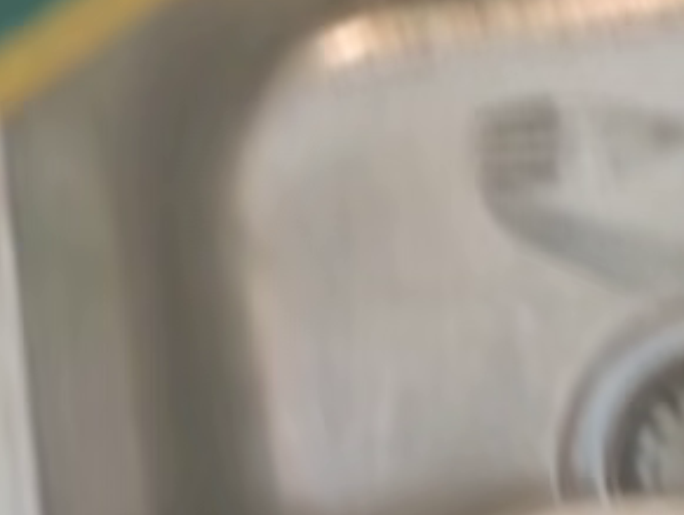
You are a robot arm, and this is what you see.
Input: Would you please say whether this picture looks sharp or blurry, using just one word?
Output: Blurry
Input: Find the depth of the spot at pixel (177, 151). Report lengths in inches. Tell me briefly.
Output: Somewhere near 18 inches.
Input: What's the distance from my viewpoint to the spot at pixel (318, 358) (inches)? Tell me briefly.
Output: 19 inches.
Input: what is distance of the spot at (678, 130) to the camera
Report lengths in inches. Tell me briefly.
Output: Depth: 19 inches.
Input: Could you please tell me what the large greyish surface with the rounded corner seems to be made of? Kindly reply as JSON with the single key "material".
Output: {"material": "metal"}
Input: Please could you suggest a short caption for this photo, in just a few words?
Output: Corner of a sink with a round drain
